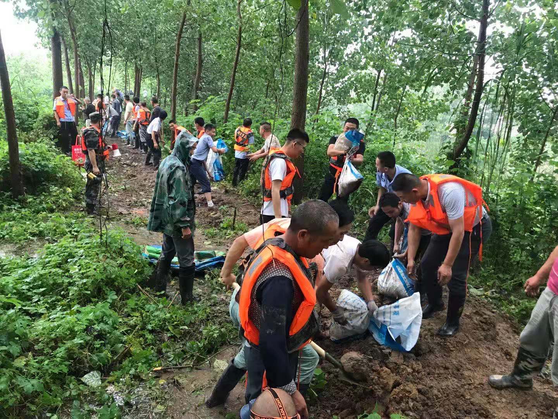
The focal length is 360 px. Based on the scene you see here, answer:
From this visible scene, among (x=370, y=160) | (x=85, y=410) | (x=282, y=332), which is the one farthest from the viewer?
(x=370, y=160)

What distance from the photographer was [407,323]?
328 centimetres

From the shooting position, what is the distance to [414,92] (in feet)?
41.8

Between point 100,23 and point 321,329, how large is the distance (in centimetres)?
1869

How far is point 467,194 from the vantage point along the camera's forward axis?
11.5 ft

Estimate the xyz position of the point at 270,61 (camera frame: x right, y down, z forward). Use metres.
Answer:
(-0.27, -4.66, 11.18)

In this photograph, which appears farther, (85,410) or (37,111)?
(37,111)

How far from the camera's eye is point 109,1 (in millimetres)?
14086

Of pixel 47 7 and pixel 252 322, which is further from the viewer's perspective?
pixel 47 7

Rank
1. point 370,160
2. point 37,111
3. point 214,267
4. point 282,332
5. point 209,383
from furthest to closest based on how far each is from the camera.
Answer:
point 37,111 → point 370,160 → point 214,267 → point 209,383 → point 282,332

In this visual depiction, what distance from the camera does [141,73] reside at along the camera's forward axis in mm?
22594

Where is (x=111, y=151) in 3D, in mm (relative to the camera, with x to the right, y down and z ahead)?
(-4669, -1618, 9938)

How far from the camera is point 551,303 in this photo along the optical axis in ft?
8.75

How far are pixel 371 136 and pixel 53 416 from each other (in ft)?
28.2

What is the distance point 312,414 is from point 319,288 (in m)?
1.03

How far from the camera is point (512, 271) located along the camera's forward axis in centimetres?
542

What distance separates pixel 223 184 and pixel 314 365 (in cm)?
836

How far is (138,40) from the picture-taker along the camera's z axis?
19.0 m

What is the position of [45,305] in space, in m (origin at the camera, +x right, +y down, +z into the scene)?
(-2.39, 0.99, 3.64)

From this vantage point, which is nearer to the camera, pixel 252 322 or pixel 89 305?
pixel 252 322

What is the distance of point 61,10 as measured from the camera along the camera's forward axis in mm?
9305

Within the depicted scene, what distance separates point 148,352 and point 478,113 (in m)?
5.99

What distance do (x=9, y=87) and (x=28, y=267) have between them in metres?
3.81
